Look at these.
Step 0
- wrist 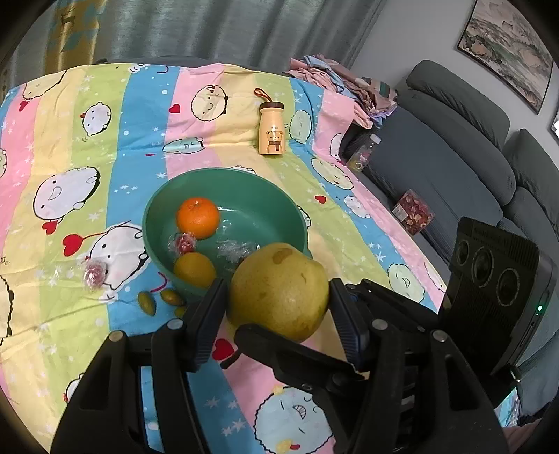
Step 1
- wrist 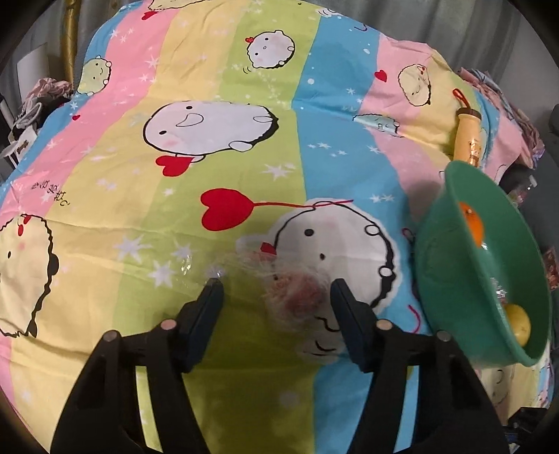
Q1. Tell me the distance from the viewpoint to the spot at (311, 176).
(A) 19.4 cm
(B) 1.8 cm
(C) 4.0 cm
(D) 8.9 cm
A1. A

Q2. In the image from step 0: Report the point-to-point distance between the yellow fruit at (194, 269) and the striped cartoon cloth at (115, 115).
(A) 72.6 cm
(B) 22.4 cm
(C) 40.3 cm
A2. C

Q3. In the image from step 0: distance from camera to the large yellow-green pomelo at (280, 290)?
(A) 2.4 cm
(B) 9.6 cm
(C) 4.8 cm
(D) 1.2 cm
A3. B

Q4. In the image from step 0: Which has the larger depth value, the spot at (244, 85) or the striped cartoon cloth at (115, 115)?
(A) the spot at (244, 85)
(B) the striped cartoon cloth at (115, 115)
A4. A

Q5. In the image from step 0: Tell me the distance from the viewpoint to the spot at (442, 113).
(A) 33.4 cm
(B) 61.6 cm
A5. B

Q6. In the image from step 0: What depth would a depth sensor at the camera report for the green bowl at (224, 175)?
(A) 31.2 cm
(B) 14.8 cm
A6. A

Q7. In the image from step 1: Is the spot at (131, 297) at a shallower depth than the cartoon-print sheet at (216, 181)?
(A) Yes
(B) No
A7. A

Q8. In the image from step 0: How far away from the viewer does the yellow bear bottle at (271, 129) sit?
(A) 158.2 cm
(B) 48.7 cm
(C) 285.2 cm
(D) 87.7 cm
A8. B

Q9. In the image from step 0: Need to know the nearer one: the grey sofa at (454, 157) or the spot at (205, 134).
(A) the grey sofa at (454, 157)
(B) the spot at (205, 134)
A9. B

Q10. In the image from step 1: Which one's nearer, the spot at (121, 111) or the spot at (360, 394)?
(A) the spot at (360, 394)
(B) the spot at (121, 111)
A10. A

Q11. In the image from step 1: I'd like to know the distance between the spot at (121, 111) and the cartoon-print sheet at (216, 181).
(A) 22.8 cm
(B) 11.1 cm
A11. A

